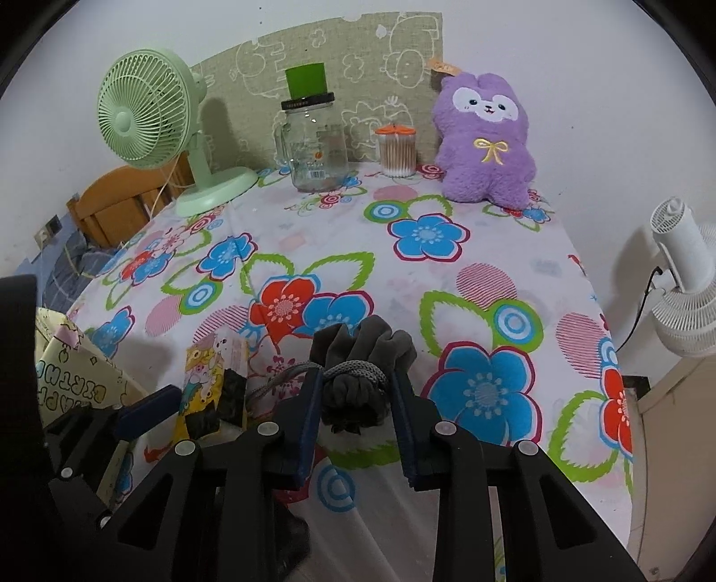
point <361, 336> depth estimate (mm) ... 142
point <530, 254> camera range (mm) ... 234
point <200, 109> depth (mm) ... 408
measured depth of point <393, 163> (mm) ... 369
